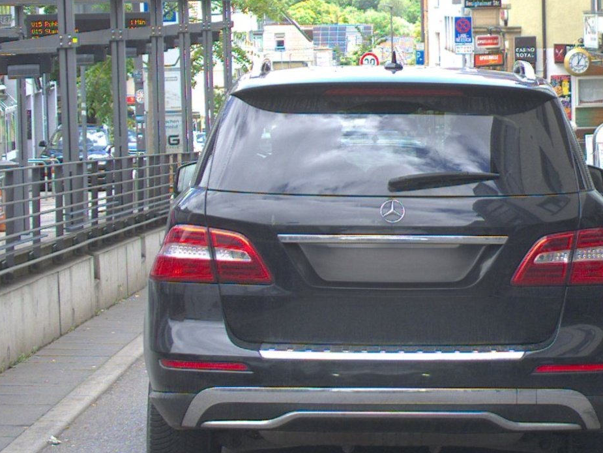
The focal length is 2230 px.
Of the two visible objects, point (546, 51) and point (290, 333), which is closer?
point (290, 333)

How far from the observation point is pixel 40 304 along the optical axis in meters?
14.1

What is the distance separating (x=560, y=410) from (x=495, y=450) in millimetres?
343

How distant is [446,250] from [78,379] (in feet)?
18.1

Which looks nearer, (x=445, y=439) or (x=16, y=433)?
(x=445, y=439)

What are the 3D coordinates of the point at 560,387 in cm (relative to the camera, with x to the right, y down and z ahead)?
(92, 57, 792)

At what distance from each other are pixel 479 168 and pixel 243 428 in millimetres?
1267

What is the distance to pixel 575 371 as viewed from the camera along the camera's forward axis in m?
7.94

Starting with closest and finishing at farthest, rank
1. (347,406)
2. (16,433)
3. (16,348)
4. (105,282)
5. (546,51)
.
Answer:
(347,406), (16,433), (16,348), (105,282), (546,51)

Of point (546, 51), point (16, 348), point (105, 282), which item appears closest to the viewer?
point (16, 348)

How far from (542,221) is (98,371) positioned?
19.9 feet

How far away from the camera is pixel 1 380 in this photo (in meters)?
12.7

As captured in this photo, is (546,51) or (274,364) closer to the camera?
(274,364)

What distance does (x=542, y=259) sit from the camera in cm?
799

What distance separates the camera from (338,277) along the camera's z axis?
8067 millimetres

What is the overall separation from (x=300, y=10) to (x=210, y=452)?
87.1 feet

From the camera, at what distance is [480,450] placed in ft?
26.6

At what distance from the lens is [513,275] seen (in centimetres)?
799

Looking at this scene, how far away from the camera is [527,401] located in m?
7.97

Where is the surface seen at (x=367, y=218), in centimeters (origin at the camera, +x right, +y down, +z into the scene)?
(24, -3, 805)

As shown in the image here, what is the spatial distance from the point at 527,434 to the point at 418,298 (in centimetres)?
63

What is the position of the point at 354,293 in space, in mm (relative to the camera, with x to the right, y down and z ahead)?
(191, 237, 8033)

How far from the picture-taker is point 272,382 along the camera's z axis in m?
8.01
